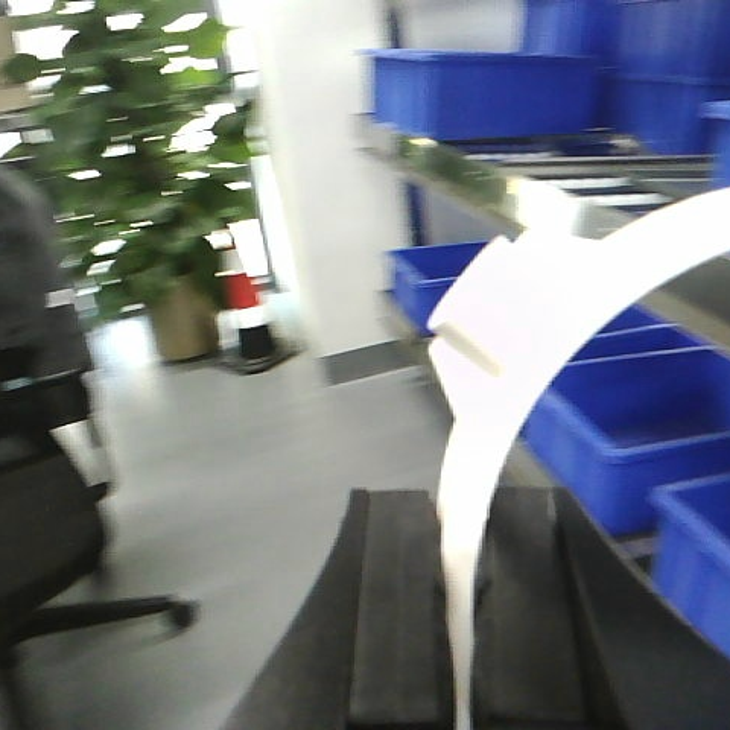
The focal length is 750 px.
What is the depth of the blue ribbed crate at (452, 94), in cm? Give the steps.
Real size: about 54.5 cm
Opposite edges: (373, 91), (594, 101)
Size in the image = sqrt((594 - 373)^2 + (101 - 91)^2) = 221 px
Depth = focal length * real size / size in the image = 750 * 54.5 / 221 = 185.0 cm
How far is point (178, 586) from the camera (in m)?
1.882
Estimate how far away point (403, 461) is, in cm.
226.5
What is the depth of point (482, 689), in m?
0.076
